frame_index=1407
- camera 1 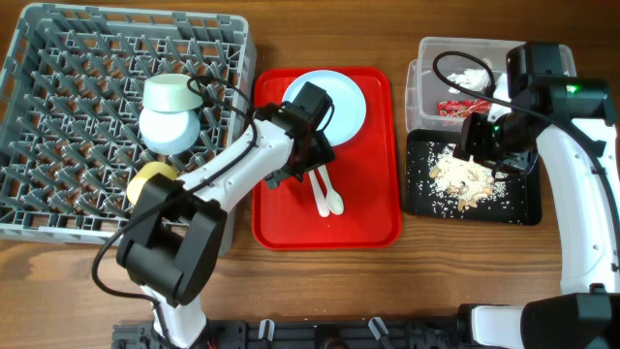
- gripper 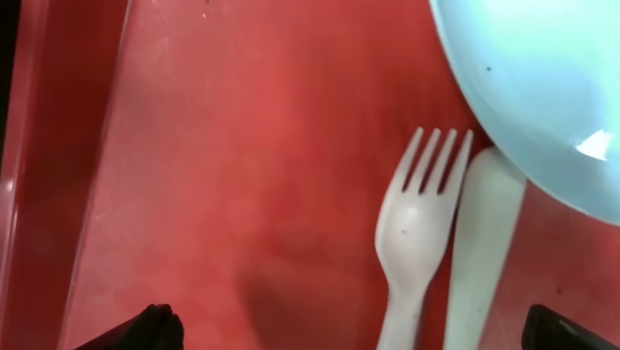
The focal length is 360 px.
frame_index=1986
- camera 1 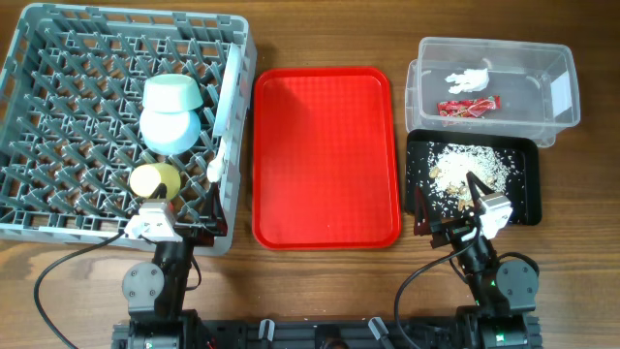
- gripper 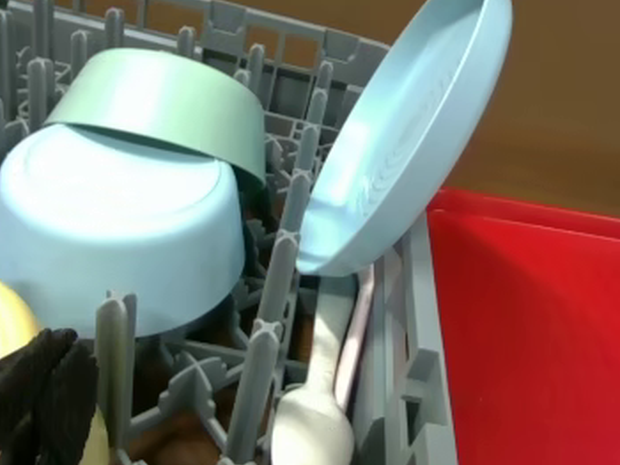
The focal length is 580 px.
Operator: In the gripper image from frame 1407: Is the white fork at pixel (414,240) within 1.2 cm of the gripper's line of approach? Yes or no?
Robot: No
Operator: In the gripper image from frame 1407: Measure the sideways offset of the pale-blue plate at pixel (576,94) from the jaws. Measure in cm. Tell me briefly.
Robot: 7.4 cm right, more or less.
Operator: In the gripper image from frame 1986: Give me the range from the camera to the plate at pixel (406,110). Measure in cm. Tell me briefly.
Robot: It's about 35.7 cm away.
